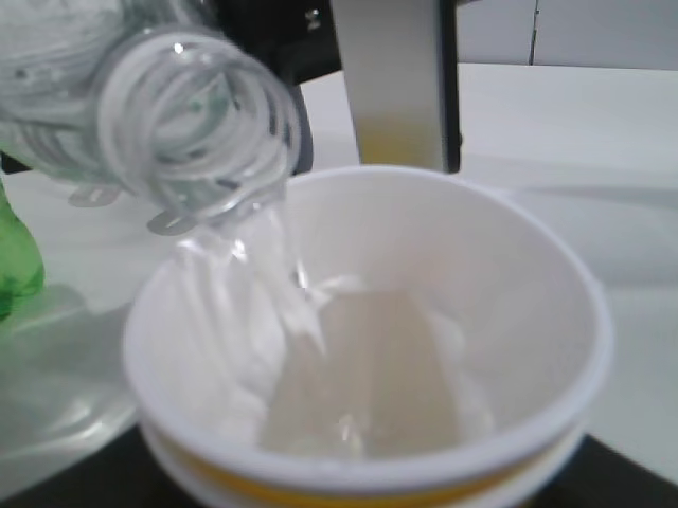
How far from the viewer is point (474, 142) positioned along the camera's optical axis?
0.45m

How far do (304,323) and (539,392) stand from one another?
0.05 meters

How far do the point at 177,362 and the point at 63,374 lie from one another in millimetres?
188

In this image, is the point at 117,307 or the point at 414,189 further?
the point at 117,307

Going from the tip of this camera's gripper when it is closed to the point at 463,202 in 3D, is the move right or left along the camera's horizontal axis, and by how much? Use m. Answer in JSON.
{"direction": "right", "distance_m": 0.022}

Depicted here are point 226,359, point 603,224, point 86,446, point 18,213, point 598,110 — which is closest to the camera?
point 226,359

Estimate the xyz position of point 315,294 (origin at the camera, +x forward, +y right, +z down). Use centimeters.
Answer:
(11.3, -0.5, 1.3)

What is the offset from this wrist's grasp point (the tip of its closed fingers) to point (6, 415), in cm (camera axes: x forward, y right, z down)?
(9.9, -14.1, 4.3)

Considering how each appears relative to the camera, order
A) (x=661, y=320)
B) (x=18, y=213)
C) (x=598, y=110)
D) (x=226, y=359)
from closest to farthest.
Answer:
(x=226, y=359), (x=661, y=320), (x=18, y=213), (x=598, y=110)

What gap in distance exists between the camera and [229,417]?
0.09m

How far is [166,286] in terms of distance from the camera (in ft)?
0.29

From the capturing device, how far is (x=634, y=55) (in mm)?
598

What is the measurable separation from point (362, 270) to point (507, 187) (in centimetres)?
28.6

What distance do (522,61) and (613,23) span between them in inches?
4.12

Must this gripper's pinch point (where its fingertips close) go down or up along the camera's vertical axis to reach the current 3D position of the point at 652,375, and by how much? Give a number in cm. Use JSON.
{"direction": "down", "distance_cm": 2.7}

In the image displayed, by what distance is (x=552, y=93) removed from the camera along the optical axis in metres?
0.53

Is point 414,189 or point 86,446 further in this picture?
point 86,446

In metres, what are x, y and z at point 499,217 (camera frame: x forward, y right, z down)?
(0.097, 0.030, -0.003)

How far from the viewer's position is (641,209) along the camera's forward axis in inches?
13.21

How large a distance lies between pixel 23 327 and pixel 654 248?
13.56 inches

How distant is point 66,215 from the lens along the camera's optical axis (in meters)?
0.37

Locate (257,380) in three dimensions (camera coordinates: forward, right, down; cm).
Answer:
(10.6, -1.6, 2.9)

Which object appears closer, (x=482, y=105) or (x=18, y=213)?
(x=18, y=213)

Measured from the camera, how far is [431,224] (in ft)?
0.35

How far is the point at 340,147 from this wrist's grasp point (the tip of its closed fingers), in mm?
340

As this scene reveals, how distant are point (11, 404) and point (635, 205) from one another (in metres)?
0.36

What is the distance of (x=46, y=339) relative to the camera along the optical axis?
261 mm
